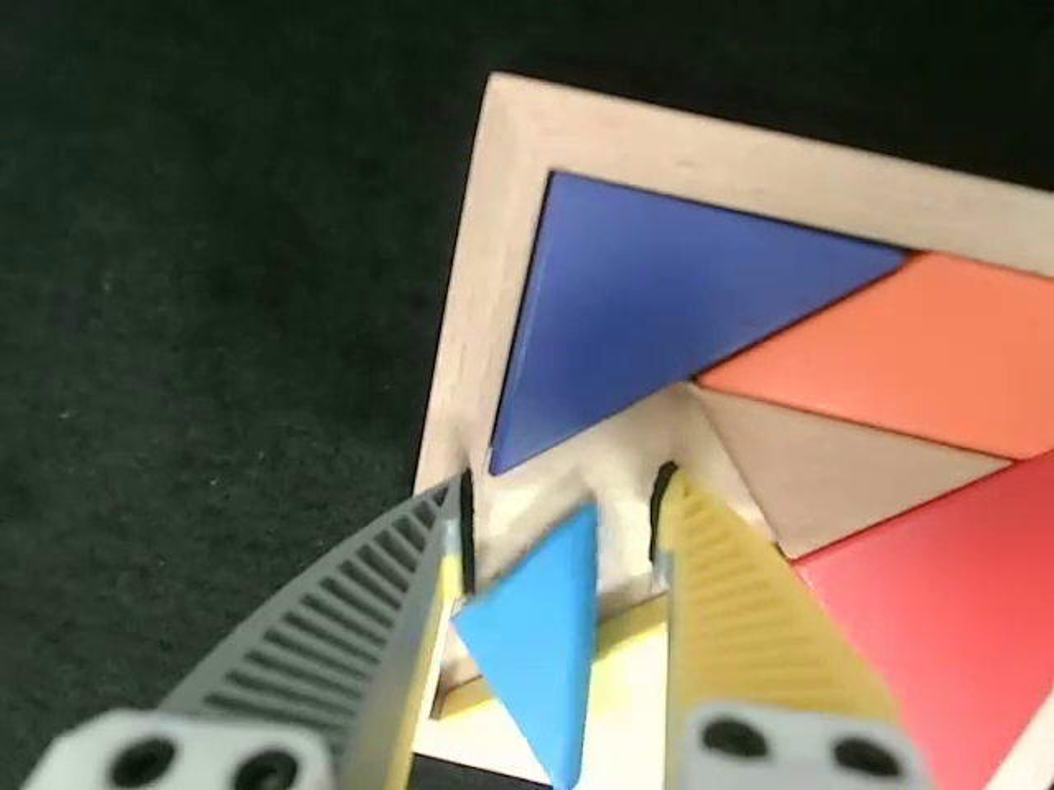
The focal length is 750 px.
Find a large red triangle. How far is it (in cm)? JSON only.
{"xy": [956, 611], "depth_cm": 12.2}
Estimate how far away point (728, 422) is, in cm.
11.4
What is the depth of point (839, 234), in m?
0.104
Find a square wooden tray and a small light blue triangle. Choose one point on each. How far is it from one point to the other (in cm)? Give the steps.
Square wooden tray: pixel (486, 231), depth ≈ 10.8 cm
Small light blue triangle: pixel (544, 644), depth ≈ 12.7 cm
Gap across the image ≈ 6.7 cm
Depth gap = 12.7 - 10.8 = 1.9 cm
Distance = √(gap across the image² + depth gap²) = √(6.7² + 1.9²) = 7.0 cm
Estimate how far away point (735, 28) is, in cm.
10.1
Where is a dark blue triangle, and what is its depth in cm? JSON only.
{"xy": [659, 303], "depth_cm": 10.9}
